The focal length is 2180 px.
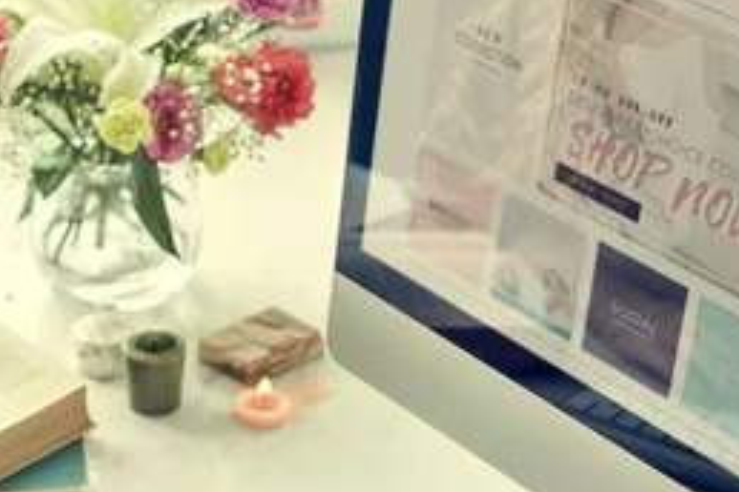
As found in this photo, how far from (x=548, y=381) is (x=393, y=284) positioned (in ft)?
0.50

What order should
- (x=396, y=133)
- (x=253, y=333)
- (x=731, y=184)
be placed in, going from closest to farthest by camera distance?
(x=731, y=184)
(x=396, y=133)
(x=253, y=333)

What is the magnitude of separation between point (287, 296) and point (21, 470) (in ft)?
1.09

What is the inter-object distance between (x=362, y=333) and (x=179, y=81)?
277 mm

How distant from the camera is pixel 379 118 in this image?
4.80ft

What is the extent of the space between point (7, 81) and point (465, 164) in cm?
40

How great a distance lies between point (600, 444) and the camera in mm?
1354

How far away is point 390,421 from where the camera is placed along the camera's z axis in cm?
167

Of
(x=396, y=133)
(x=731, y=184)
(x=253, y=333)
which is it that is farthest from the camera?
(x=253, y=333)

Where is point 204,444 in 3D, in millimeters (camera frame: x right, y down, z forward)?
(-124, 150, 1639)

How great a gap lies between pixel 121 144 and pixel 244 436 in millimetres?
242

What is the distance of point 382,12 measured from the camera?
144cm

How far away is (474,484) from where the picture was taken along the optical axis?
5.24 ft

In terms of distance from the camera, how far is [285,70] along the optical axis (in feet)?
5.45

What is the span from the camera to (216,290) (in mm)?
1834

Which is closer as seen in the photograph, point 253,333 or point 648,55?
point 648,55

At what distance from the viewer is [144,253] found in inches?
70.3

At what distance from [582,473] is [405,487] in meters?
0.24

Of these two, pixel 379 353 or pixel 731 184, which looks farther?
pixel 379 353

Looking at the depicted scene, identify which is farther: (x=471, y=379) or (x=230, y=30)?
(x=230, y=30)

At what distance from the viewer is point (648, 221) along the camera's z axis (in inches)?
50.4

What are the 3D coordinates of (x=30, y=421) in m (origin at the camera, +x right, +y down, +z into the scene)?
(-0.25, 0.13, 1.58)

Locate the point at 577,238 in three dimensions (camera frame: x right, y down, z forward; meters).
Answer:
(0.13, 0.00, 1.33)
